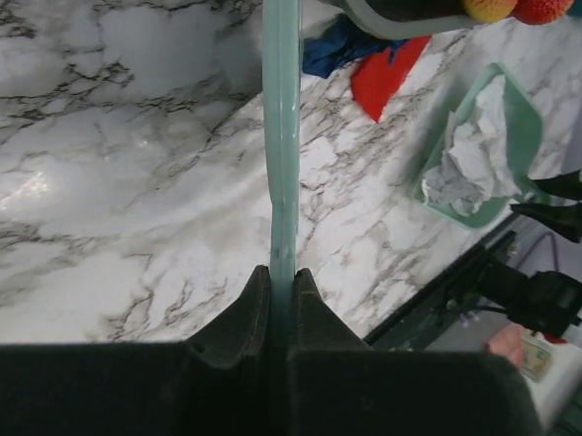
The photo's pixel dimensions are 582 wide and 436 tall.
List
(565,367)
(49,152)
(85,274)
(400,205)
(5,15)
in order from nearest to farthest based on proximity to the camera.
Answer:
1. (5,15)
2. (49,152)
3. (85,274)
4. (400,205)
5. (565,367)

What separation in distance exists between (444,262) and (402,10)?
37.7 centimetres

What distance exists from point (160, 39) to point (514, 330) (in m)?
1.010

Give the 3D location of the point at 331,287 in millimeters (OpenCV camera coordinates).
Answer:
(39, 67, 374)

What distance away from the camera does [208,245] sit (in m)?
0.263

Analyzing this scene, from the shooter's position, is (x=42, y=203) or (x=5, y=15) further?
(x=42, y=203)

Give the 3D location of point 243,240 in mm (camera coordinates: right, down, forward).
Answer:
(-34, 16, 281)

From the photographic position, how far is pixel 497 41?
384mm

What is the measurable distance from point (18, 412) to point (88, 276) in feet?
0.674

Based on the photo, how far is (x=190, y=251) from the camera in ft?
0.838

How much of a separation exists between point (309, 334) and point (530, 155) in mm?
425

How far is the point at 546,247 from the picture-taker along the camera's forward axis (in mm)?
830

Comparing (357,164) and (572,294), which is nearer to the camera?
(357,164)

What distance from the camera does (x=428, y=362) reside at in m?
0.036

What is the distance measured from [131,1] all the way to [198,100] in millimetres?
56

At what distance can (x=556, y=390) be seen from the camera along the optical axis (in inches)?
77.23

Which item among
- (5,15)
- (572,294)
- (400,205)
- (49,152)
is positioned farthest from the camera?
(572,294)

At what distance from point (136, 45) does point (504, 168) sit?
1.139ft

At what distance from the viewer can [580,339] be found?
0.485m

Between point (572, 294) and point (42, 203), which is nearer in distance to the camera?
point (42, 203)

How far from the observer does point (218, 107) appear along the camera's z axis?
227 millimetres

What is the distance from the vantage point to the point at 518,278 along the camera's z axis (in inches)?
22.63

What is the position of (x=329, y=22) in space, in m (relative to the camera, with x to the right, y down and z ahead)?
(0.025, -0.126, 0.250)
